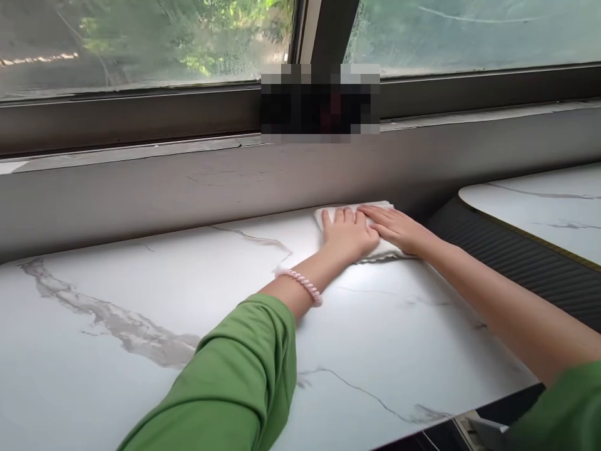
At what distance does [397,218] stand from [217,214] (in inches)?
13.28

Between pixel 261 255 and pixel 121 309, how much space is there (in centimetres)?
23.3

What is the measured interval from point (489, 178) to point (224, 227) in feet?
2.104

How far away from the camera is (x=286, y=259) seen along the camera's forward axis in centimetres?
34.6

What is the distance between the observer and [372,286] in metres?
0.328

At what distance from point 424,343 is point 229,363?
0.250m

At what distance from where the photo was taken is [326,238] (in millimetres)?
365

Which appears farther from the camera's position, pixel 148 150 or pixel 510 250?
pixel 510 250

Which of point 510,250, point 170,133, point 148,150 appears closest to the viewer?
point 148,150

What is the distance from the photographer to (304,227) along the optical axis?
42.3 cm

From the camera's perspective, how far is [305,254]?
365mm

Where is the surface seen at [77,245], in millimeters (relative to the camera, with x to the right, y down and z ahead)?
(-408, 47, 276)

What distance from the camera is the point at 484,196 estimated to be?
59.8 centimetres

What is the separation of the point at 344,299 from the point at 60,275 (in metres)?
0.456

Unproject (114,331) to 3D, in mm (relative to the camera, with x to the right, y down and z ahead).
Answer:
(-237, 184, 200)

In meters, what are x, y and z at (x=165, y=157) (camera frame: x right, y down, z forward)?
(-0.190, -0.131, 0.249)

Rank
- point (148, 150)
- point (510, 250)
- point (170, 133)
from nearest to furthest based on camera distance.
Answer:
point (148, 150), point (170, 133), point (510, 250)

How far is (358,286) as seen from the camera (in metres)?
0.323

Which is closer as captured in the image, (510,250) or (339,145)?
(339,145)

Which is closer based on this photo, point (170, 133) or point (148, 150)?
point (148, 150)

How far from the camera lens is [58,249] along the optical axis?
0.266 meters

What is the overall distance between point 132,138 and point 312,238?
15.77 inches

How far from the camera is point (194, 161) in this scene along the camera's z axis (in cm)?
27.0
